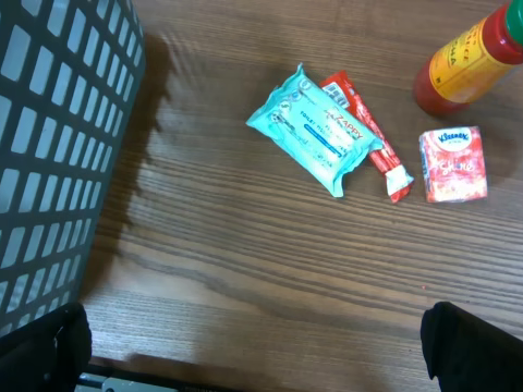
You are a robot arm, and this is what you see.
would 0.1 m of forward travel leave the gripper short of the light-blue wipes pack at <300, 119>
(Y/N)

Y

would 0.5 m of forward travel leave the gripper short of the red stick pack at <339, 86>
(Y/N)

N

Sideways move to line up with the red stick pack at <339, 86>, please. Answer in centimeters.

8.5 cm right

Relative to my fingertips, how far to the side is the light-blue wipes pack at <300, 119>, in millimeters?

40 mm right

